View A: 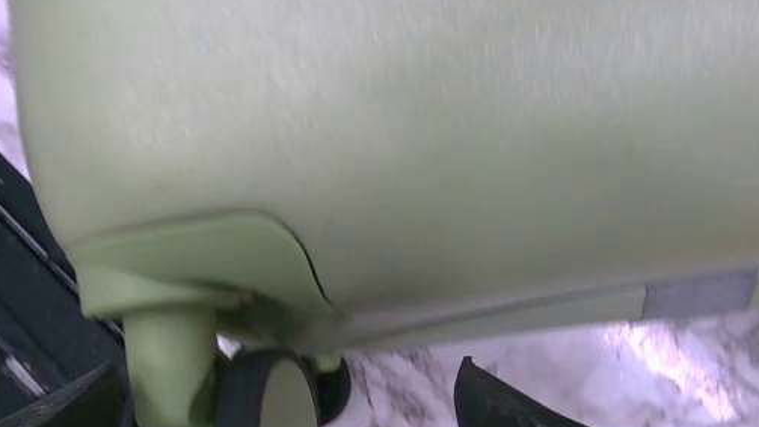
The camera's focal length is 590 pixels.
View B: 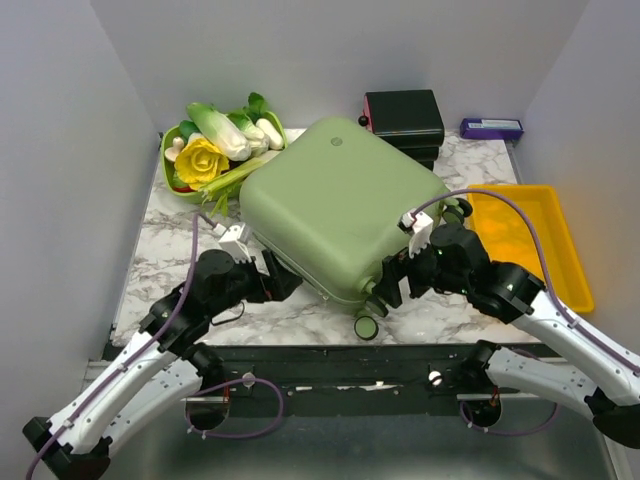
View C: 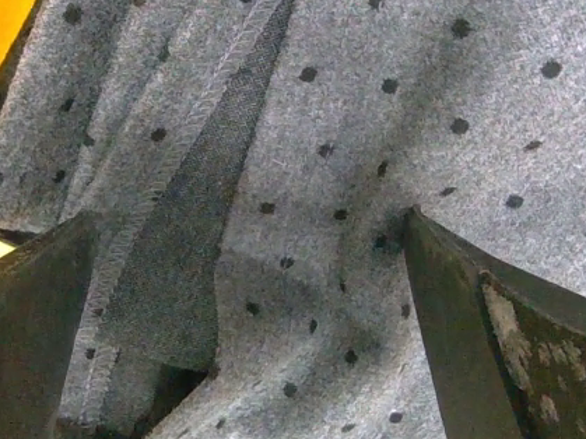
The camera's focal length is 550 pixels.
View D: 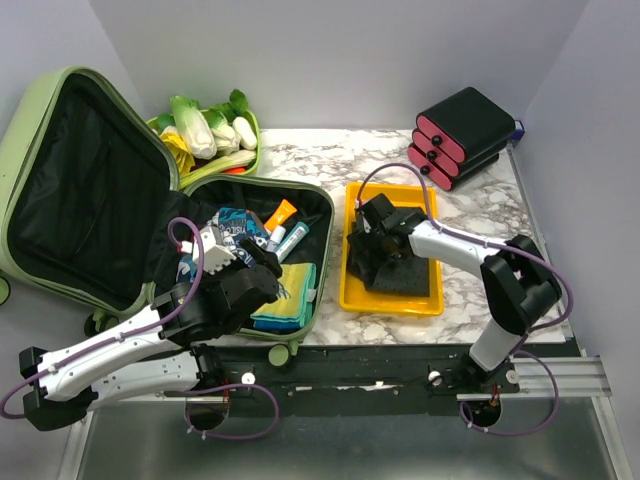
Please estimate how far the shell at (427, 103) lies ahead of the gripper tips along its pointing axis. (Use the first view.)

about 2.0 centimetres

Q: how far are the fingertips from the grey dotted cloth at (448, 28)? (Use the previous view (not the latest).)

about 7.2 centimetres

